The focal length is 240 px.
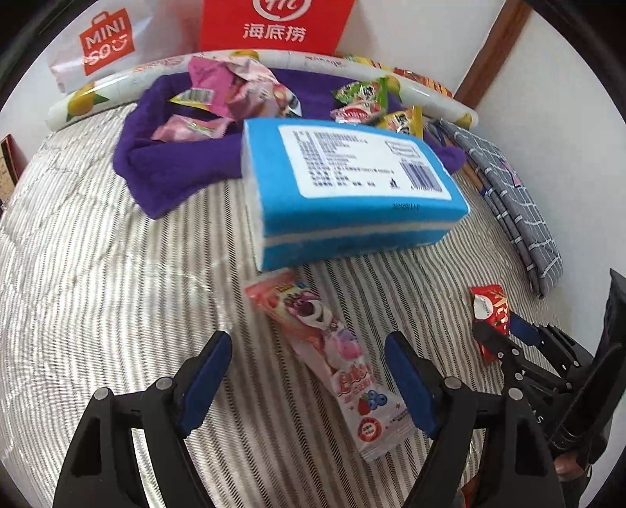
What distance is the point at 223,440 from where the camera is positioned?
0.100m

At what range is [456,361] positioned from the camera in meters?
0.153

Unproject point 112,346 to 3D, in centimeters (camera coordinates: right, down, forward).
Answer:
(-11.8, 4.5, 10.4)

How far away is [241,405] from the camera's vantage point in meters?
0.112

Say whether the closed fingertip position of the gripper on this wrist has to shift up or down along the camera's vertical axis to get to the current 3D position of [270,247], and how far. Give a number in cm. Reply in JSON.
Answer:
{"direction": "up", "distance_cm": 4.7}

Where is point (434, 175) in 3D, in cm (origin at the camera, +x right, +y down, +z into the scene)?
(9.2, -7.1, 15.0)

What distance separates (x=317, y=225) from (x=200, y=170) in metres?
0.102

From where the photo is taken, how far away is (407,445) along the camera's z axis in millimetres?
118

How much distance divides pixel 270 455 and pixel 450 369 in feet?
0.457

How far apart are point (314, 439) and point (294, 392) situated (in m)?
0.032

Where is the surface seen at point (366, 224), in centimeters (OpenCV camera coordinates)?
(3.3, -2.7, 13.2)

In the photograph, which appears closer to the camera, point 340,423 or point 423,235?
point 340,423

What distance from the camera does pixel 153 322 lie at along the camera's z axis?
11.8 cm

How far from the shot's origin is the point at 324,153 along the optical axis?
4.96 inches

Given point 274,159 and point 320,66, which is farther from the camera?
point 320,66

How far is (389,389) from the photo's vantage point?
0.134 metres

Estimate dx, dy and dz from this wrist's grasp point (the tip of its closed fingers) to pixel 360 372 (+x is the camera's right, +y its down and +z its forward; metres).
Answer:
(0.025, 0.015, -0.020)

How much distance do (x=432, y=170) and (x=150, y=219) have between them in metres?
0.214

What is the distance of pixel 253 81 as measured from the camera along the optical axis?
0.160 meters

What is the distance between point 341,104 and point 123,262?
0.295 meters

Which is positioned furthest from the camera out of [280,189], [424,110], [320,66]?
[424,110]

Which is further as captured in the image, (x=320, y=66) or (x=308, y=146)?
(x=320, y=66)

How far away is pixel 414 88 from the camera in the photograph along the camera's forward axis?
31.8cm

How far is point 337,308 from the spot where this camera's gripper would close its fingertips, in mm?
28

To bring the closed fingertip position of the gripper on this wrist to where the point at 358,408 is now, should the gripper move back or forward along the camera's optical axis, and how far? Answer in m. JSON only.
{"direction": "back", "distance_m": 0.026}

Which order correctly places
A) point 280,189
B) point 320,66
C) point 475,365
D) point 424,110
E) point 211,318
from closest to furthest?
point 280,189
point 211,318
point 475,365
point 320,66
point 424,110

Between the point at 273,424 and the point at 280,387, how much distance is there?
0.022 metres
